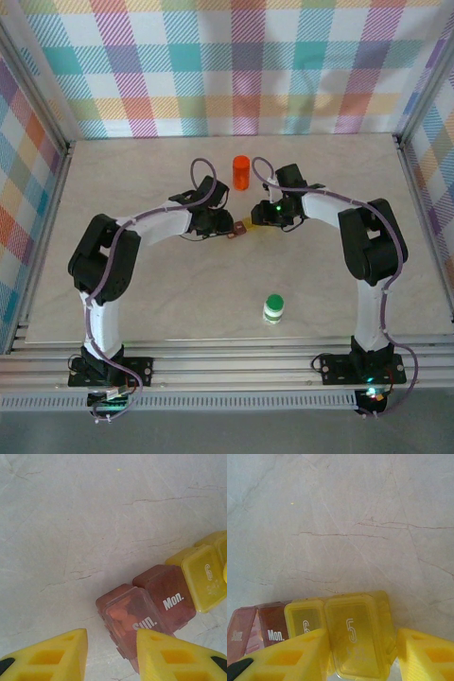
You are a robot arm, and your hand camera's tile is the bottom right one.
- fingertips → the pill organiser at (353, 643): 0.3 in.
